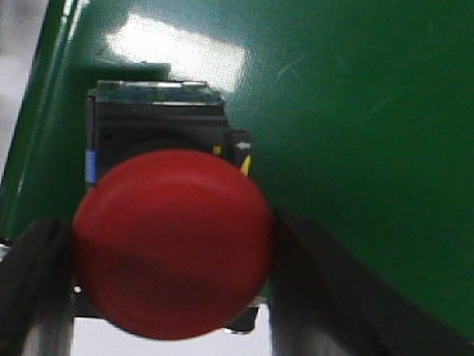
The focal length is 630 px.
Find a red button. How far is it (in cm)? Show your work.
Location: (175, 228)
Endpoints: (73, 244), (270, 244)
Apparent span = 270 - 73 = 197 px
True span: about 3.9 cm
Distance from the camera = focal length * true span / apparent span = 630 * 3.9 / 197 = 12.5 cm
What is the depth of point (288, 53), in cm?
22.5
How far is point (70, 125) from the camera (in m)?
0.22
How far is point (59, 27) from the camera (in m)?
0.21
